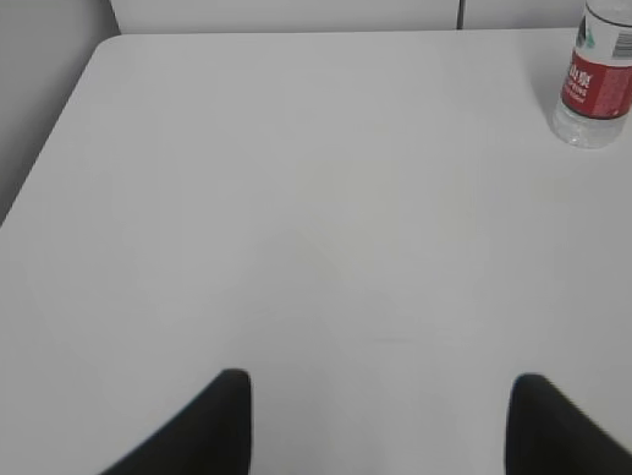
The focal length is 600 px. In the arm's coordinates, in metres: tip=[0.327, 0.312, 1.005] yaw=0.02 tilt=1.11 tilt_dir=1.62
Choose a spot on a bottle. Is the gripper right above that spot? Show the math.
Bottle: pixel (627, 4)
Where the gripper would land: below the picture
Gap right in the picture ~ 0.179 m
Gap up in the picture ~ 0.382 m
Picture right, in the arm's axes = (cos(yaw), sin(yaw)) = (cos(0.02), sin(0.02)) = (1.000, 0.020)
Picture up, in the arm's axes = (-sin(yaw), cos(yaw)) = (-0.020, 1.000)
Move = gap right * picture right + gap up * picture up = 0.179 * (1.000, 0.020) + 0.382 * (-0.020, 1.000) = (0.171, 0.386) m
New position = tip + move = (0.327, 0.312) + (0.171, 0.386) = (0.498, 0.698) m
Length of the move = sqrt(0.171**2 + 0.386**2) = 0.422 m
Lined up (within 0.02 m)? 0.422 >= 0.02, so no
